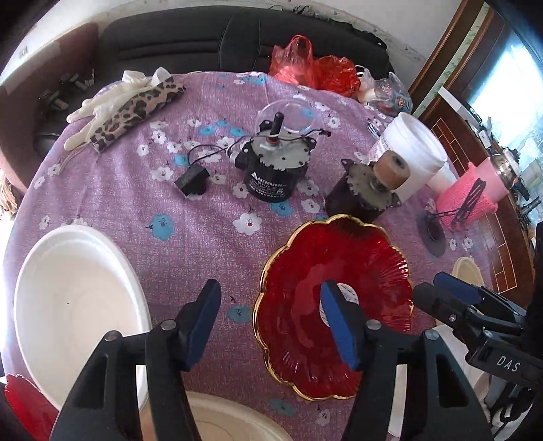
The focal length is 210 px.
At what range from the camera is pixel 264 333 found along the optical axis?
0.462 feet

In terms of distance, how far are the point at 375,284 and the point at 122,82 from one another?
477 millimetres

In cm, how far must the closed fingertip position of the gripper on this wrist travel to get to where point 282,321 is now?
4.8

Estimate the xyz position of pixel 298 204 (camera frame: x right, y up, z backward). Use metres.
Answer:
(0.030, 0.026, -0.226)

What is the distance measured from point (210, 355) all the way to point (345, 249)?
15.4 cm

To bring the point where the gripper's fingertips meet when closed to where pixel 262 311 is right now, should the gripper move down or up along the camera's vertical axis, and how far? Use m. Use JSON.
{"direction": "down", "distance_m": 0.026}

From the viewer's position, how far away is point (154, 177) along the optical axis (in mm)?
202

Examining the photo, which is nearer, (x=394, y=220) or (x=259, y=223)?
(x=259, y=223)

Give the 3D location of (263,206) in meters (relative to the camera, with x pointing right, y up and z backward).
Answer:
(-0.008, 0.023, -0.215)

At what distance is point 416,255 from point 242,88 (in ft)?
1.248

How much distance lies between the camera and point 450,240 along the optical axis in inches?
10.64

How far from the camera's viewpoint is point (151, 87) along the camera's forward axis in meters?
0.237

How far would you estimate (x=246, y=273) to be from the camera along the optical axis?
179mm

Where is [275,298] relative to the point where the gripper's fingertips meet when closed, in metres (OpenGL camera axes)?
(0.003, -0.019, -0.027)

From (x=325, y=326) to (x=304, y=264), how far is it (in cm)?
6.1

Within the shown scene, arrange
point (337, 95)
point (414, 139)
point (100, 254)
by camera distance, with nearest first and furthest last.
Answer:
point (100, 254)
point (414, 139)
point (337, 95)

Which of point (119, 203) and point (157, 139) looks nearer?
point (119, 203)

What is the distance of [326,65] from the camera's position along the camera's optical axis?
71.9 cm

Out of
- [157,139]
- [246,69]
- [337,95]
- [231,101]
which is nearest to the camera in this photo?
[157,139]

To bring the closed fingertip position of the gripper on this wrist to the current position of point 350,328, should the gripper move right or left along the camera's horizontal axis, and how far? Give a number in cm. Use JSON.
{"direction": "right", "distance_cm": 3.3}

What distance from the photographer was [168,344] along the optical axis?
62 millimetres

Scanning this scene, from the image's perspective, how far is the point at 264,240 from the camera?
0.648ft

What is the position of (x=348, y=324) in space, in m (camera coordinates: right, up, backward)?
(0.032, -0.040, -0.078)

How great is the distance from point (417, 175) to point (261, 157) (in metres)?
0.178

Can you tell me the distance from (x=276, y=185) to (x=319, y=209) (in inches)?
2.52

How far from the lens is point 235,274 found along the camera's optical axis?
0.177 meters

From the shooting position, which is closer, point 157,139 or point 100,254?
point 100,254
